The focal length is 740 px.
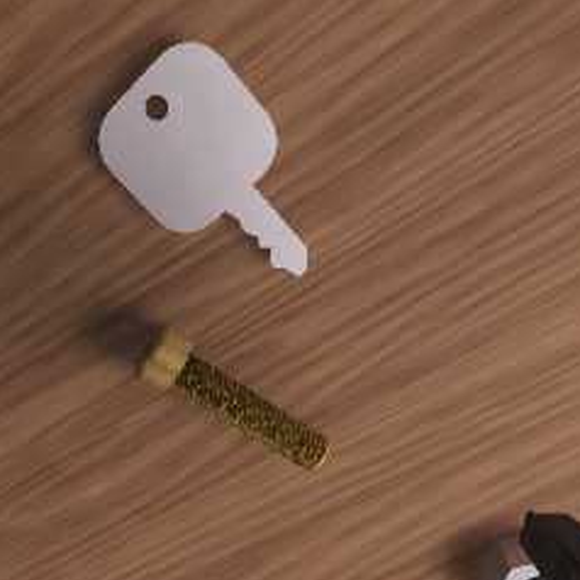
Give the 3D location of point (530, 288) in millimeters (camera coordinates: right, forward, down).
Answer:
(44, 153, 1)

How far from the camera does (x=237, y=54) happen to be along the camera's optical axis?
0.432 feet

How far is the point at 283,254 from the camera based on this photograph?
141 mm

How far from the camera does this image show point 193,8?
0.128m

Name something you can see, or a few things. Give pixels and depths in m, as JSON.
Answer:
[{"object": "nut", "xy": [508, 576], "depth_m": 0.164}, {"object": "bolt", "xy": [225, 398], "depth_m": 0.141}, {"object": "key", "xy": [198, 149], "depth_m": 0.132}]

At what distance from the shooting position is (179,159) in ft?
0.433

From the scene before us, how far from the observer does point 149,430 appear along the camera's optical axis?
0.151 metres

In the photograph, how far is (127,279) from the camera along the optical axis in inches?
5.53

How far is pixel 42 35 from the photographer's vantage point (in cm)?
12.6

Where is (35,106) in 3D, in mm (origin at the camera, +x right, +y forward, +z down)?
(-43, 129, -31)

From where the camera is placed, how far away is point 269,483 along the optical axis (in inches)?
6.29
